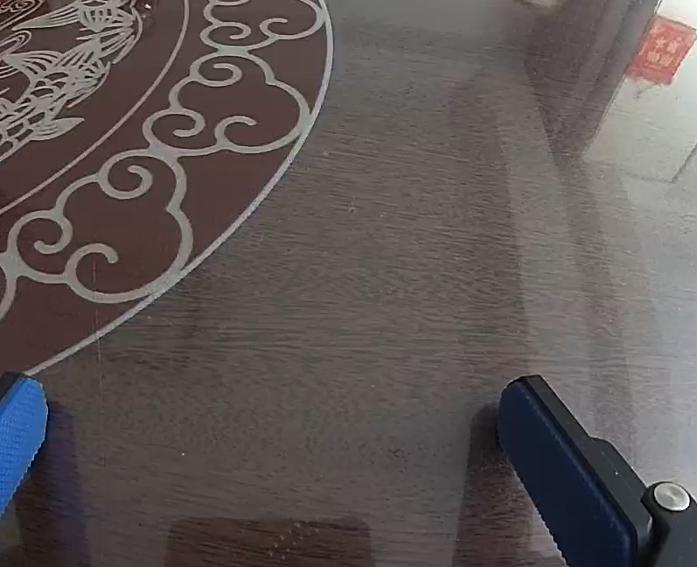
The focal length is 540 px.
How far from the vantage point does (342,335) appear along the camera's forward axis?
0.425 ft

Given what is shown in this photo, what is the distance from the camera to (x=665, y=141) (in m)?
0.185

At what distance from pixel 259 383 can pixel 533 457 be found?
63 mm

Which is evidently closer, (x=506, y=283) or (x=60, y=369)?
(x=60, y=369)

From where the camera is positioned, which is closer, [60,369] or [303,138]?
[60,369]

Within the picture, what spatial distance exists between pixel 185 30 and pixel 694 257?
0.668 feet

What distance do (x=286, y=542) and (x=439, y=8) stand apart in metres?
0.209

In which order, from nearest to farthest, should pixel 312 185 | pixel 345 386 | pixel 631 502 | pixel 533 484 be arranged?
pixel 631 502 → pixel 533 484 → pixel 345 386 → pixel 312 185

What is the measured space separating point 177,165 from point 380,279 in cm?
6.8

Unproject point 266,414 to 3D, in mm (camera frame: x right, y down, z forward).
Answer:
(-18, 30, 118)

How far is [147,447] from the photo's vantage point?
0.359 ft

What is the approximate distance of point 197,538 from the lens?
10.2 centimetres

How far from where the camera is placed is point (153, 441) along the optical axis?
0.363 ft

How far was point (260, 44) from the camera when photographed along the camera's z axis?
0.183 meters

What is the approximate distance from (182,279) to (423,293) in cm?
6.2

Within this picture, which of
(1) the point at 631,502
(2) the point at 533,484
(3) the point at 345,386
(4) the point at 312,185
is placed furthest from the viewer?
(4) the point at 312,185

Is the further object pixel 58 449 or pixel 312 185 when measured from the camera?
pixel 312 185

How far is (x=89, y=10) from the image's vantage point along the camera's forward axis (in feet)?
0.615

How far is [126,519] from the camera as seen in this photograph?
0.101 m

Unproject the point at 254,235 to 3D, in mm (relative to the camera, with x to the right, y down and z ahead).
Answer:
(-25, -13, 141)

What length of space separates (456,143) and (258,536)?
128 mm

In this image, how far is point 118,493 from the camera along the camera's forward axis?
0.103m

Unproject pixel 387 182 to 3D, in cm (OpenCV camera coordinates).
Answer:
(1.2, -2.9, 15.5)
